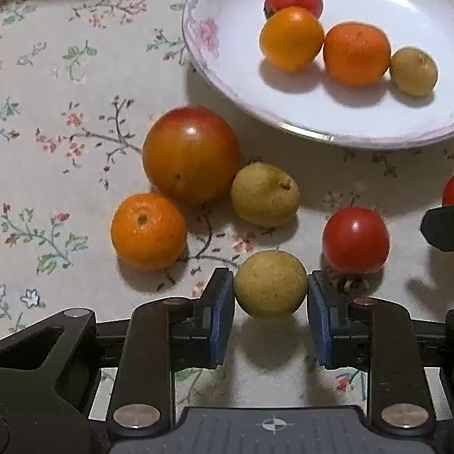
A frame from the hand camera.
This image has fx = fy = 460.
> Pulling a string tight with the longan as the anchor and the big tomato at (191, 156) as the far end, which way does it stretch in the image, left or right?
Left
> To centre the red tomato at (355, 239) in view, should the wrist camera pan left or right?
Right
> In pixel coordinates, is x of the red tomato at (355, 239) minus x of the big tomato at (191, 156) positive or negative?
Positive
